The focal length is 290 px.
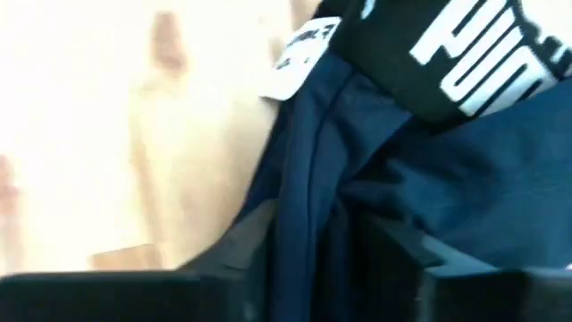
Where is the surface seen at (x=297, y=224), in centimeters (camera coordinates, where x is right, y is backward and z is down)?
(0.3, -9.6, 2.0)

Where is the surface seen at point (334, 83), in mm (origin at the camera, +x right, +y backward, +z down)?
(19, -119, -32)

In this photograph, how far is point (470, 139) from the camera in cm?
10.6

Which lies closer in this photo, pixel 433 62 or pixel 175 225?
pixel 433 62

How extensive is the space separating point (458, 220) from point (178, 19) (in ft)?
0.52

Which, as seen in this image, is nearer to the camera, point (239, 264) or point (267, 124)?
point (239, 264)

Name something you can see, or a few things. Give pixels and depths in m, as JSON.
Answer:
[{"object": "dark navy garment", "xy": [429, 197], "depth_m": 0.104}]

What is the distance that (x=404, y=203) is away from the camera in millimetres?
100

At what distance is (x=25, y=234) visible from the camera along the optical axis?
15.5 cm

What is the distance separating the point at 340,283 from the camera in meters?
0.10

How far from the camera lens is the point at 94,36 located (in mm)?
150

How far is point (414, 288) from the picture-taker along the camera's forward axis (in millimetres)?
63

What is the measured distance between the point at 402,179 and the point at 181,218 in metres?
0.11

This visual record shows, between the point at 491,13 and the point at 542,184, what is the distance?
65mm

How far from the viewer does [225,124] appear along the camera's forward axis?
0.15m

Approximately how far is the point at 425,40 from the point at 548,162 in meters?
0.06

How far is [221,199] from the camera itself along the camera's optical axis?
0.15m

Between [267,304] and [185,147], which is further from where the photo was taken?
[185,147]
